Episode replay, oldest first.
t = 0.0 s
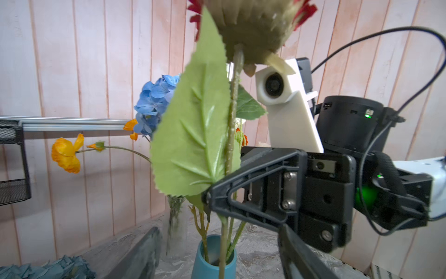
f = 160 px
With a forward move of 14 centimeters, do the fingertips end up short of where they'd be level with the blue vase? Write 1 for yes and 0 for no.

0

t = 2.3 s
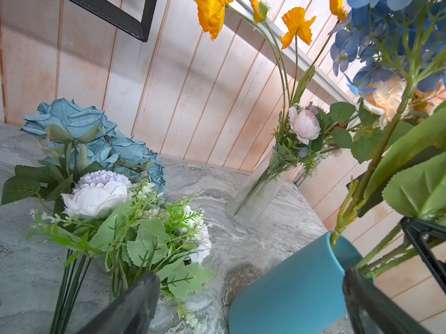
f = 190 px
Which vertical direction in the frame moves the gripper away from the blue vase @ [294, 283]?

Up.

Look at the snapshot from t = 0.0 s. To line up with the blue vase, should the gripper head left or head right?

Left.

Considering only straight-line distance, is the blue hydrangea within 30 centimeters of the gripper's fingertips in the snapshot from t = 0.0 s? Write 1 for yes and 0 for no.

1

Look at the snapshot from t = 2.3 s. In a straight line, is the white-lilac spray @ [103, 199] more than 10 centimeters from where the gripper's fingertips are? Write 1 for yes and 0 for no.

1

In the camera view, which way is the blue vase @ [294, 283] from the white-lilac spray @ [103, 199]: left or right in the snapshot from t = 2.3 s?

Right.

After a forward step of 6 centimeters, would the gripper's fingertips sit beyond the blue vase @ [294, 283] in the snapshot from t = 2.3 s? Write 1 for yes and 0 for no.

0

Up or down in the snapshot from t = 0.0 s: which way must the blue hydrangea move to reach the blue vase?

Down.

